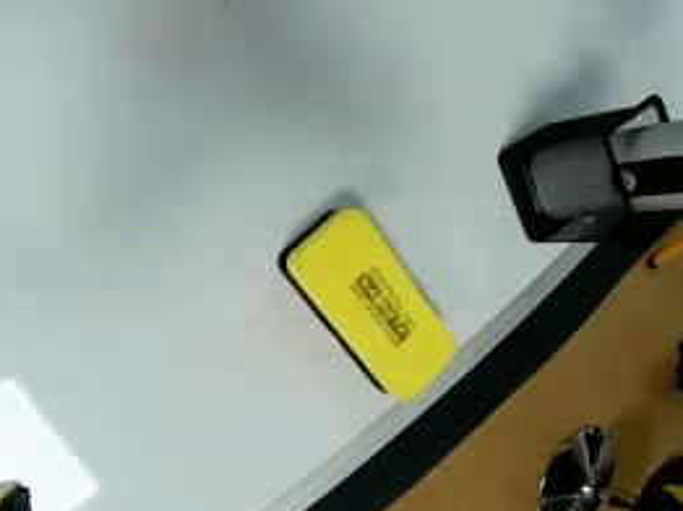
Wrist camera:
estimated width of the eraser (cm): 5.3
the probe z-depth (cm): 24.4
